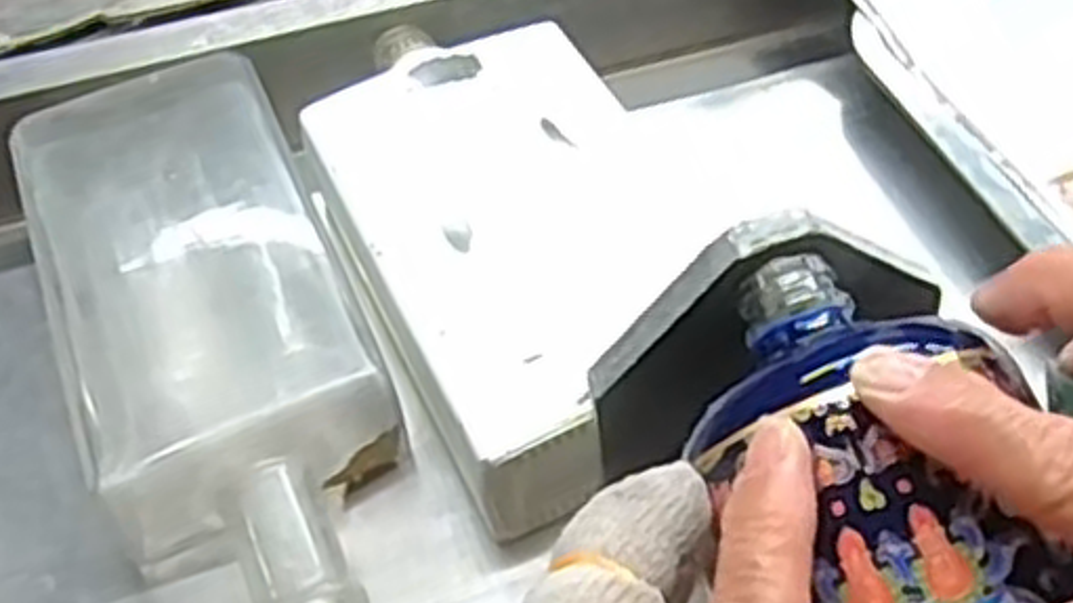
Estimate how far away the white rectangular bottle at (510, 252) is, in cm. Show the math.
Edges: (380, 35), (604, 482)
Real size: about 17.3 cm
Size in pixels = sqrt((604 - 380)^2 + (482 - 35)^2) = 500 px
Focal length: about 1290 px
Depth = focal length * real size / size in pixels = 1290 * 17.3 / 500 = 44.6 cm
